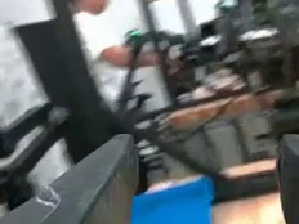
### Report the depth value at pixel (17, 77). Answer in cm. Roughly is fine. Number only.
319

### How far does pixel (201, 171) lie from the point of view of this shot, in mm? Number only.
794

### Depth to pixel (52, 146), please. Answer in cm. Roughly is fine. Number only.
97

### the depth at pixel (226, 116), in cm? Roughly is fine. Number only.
155

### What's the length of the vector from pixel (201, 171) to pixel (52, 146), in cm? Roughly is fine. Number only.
36

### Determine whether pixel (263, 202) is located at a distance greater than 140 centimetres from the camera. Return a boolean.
False

